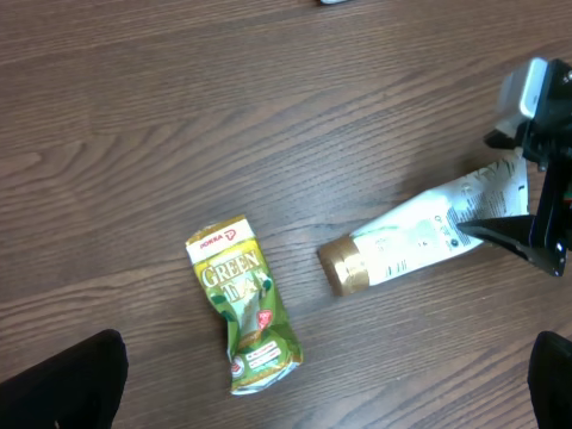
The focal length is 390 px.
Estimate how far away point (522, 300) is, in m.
0.376
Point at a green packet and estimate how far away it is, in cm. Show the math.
Pixel: (229, 262)
Opposite edges: (217, 224), (271, 384)
Apparent span = √((271 - 217)² + (384 - 224)²) = 169 px
Real span ≈ 12.8 cm
Distance = focal length · real span / apparent span = 390 · 12.8 / 169 = 29.5 cm
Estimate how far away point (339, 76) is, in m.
0.385
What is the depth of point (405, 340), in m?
0.355
